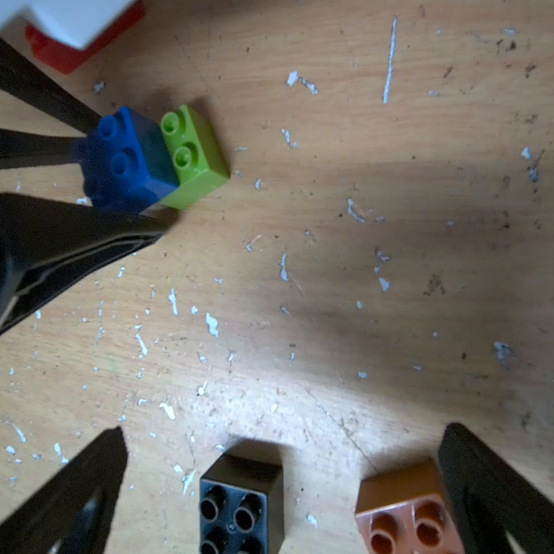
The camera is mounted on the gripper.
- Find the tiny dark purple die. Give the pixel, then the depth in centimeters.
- I can't see the tiny dark purple die here.
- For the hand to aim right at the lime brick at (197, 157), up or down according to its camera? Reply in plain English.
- It's up.
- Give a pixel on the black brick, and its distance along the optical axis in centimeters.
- (240, 501), 13.4 cm
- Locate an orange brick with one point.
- (404, 511)
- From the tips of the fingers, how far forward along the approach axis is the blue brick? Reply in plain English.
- It's 7.5 cm.
